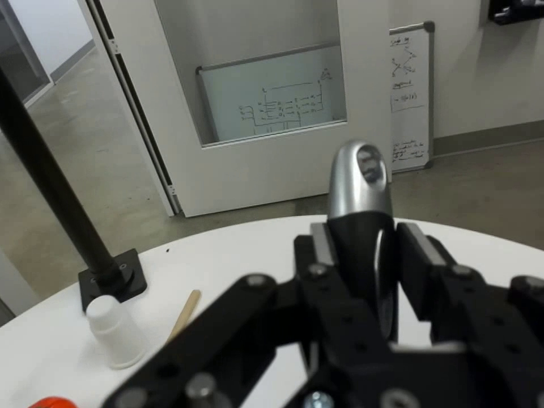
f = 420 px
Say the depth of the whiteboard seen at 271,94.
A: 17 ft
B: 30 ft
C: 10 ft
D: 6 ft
D: 6 ft
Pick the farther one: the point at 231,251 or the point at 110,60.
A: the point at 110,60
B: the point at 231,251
A: the point at 110,60
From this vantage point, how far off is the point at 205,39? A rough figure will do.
5 ft
